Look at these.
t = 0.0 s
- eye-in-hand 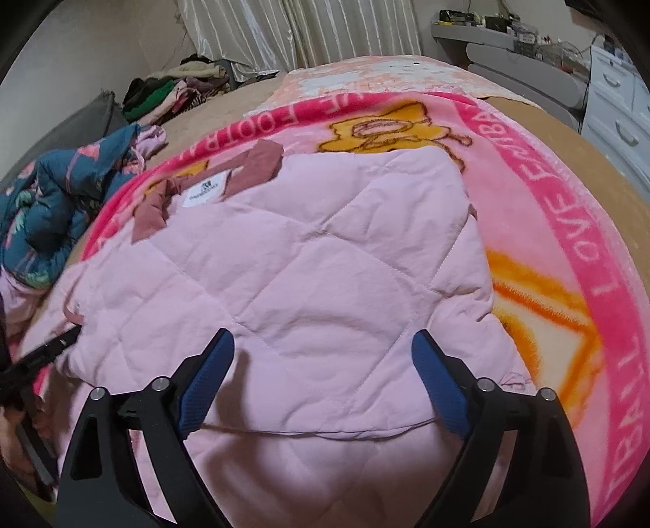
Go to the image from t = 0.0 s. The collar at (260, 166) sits 10.1 inches from the camera.
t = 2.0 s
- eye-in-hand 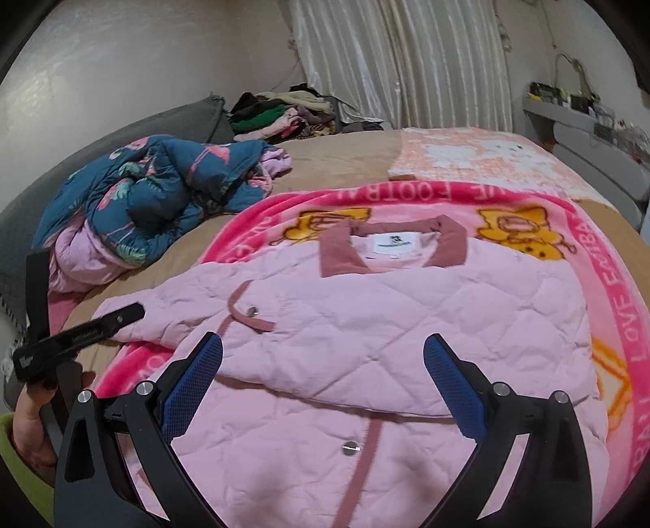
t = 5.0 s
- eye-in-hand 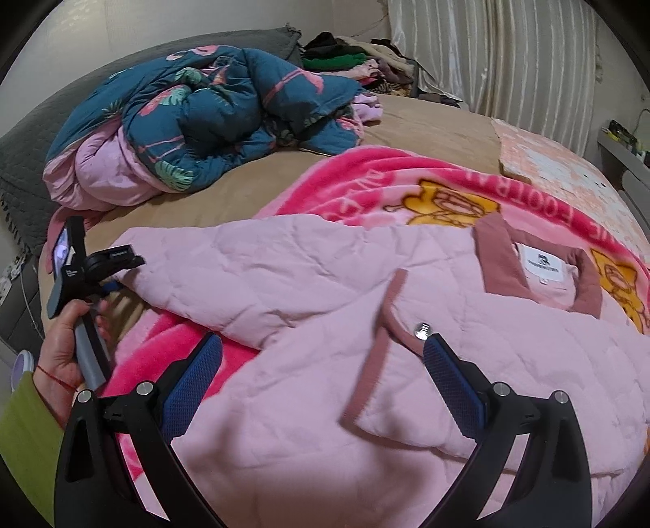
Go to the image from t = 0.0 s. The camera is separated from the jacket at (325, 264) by 5.2 inches.
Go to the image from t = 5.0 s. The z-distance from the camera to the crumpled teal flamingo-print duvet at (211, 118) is 19.9 inches.
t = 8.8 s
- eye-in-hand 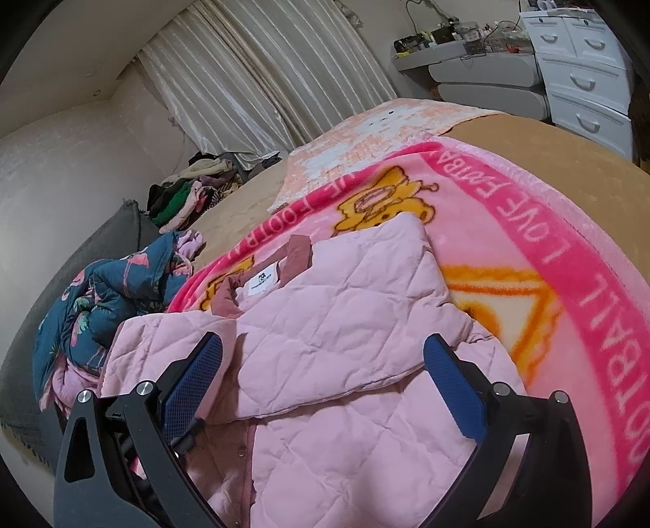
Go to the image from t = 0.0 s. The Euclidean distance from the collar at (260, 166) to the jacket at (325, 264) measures 7.1 inches.
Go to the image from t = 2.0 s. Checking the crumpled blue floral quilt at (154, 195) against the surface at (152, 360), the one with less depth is the surface at (152, 360).
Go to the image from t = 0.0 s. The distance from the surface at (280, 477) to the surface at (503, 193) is 11.5 inches.
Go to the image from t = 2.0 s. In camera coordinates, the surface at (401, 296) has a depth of 10.3 inches.
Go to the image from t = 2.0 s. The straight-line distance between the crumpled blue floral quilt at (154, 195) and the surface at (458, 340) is 34.2 inches.
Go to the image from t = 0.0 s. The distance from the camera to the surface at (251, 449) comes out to 4.1 inches.
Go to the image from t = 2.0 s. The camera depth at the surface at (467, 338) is 7.9 inches.
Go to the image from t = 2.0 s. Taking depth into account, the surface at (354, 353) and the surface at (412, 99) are 99.8 inches apart.
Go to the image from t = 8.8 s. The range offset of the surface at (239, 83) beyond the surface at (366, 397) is 67.9 inches.
